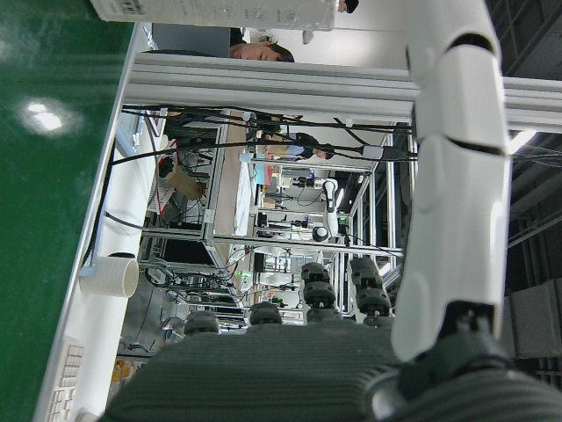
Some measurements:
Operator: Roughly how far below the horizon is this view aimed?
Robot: ~2°
